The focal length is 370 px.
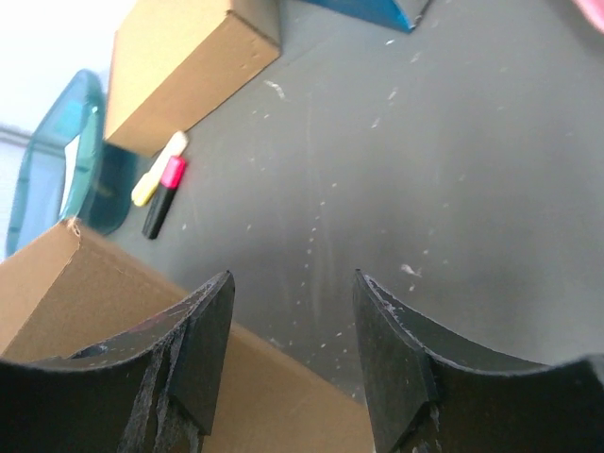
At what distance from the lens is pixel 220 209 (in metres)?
0.369

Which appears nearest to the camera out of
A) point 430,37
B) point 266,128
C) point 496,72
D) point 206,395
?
point 206,395

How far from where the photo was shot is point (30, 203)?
0.698m

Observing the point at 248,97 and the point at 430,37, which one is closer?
the point at 430,37

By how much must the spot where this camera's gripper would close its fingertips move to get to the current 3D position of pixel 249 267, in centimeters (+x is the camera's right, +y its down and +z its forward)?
(-4.2, 1.3, 17.3)

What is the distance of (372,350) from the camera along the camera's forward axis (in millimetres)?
113

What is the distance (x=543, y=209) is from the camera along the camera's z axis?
0.590 ft

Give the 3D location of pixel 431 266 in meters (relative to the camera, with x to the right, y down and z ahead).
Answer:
(0.075, 0.021, 0.213)

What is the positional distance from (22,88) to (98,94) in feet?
0.963

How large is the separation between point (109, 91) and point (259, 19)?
0.265m

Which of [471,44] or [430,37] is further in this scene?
[430,37]

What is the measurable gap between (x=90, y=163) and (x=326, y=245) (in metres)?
0.348

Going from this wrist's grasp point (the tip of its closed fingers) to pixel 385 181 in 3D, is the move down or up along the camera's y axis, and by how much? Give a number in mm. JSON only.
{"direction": "up", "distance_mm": 52}

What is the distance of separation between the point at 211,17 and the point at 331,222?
8.53 inches

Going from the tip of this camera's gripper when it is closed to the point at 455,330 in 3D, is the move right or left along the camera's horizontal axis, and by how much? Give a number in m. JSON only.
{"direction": "right", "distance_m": 0.086}

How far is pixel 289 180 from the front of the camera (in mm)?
308

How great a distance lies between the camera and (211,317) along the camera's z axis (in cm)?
11.2

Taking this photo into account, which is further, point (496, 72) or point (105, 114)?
point (105, 114)

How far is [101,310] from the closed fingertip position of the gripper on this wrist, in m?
0.084

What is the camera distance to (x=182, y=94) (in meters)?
0.390

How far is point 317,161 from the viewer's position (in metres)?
0.290

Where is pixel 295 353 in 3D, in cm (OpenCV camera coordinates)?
(-0.4, 9.0, 27.0)

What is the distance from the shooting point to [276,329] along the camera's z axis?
0.288 meters

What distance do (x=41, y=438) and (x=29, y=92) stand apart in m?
0.821

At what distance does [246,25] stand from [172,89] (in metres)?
0.112

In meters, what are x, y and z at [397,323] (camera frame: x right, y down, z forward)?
(0.024, 0.024, 0.094)

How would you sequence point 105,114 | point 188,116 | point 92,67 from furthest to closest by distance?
point 92,67
point 105,114
point 188,116
